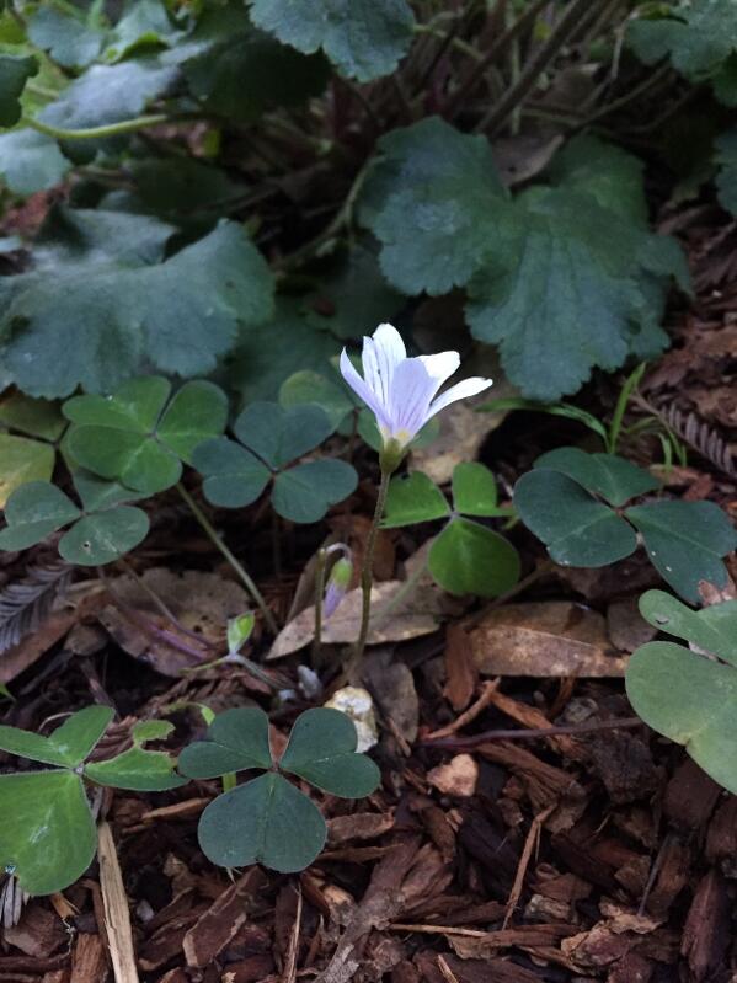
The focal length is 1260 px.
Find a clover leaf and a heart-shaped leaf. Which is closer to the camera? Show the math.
Clover leaf: at (271, 796), depth ≈ 37.7 cm
Heart-shaped leaf: at (144, 429), depth ≈ 48.3 cm
Depths: 37.7 < 48.3
Closer to the camera: clover leaf
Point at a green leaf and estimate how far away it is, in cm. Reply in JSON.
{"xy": [432, 206], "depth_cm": 53.5}
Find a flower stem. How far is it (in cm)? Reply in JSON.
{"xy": [369, 570], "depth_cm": 41.0}
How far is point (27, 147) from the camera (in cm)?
57.7
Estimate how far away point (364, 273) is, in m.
0.58
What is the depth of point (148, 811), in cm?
41.6
